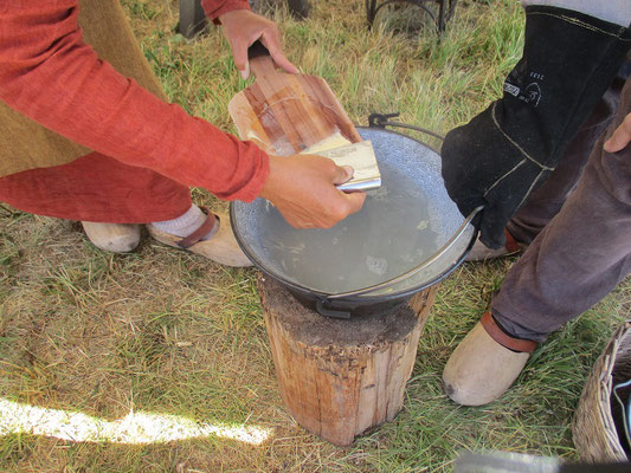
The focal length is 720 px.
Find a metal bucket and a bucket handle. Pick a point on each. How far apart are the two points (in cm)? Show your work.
Metal bucket: pixel (366, 238), depth ≈ 127.0 cm
Bucket handle: pixel (414, 269), depth ≈ 103.3 cm
Difference across the image ≈ 6.9 cm
Depth difference = 127.0 − 103.3 = 23.7 cm
Straight-line distance = √(difference across the image² + depth difference²) = √(6.9² + 23.7²) = 24.7 cm
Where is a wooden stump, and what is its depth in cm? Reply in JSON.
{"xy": [341, 362], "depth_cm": 122.7}
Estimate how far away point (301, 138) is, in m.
1.289
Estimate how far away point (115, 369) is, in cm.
155.8
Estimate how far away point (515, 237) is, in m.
1.672
